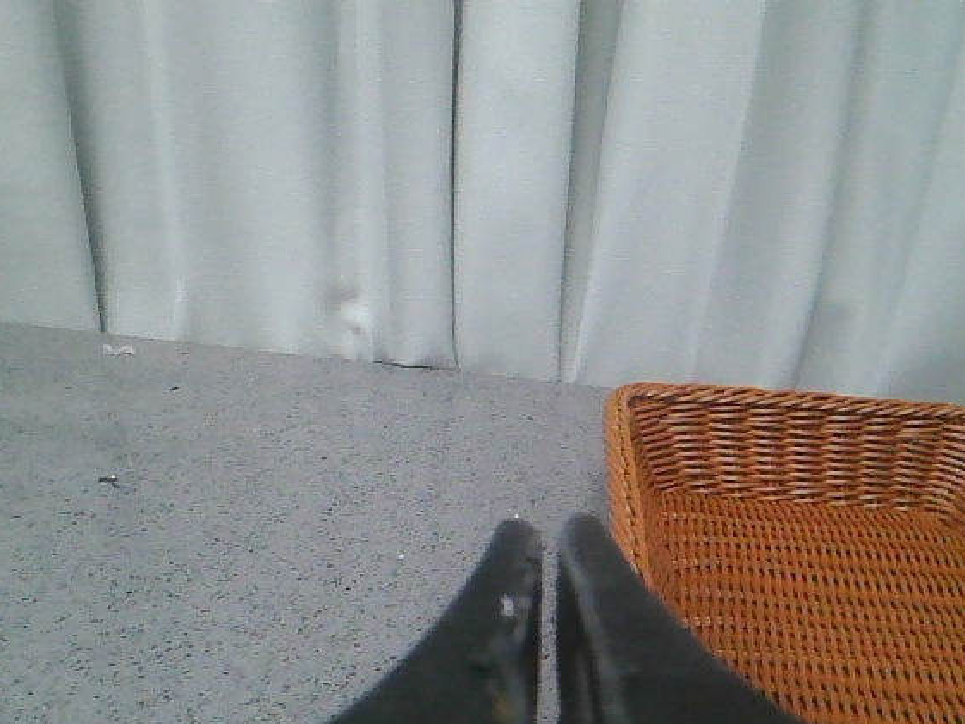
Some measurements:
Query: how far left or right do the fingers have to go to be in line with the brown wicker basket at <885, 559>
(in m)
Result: right: 0.178 metres
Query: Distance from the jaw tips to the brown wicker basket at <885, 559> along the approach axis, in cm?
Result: about 28.1 centimetres
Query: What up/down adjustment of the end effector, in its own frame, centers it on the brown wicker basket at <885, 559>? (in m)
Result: down: 0.171 metres
